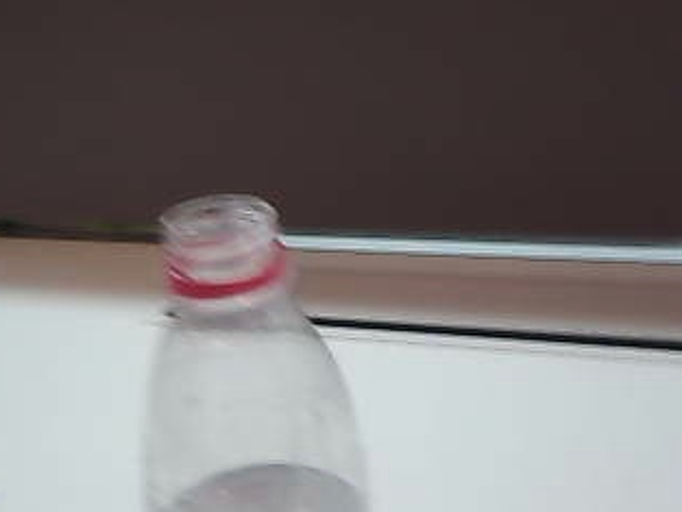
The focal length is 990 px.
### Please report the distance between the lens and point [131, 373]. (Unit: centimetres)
Depth: 66.5 cm.

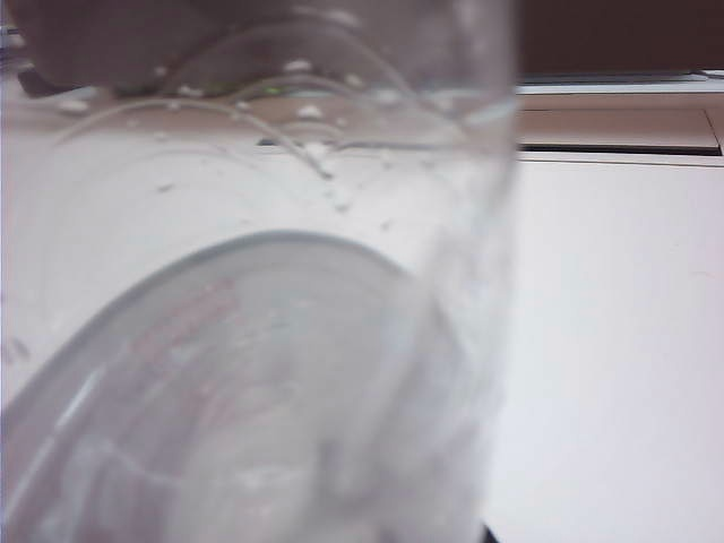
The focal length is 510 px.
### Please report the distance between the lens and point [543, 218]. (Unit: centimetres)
Depth: 32.4 cm.

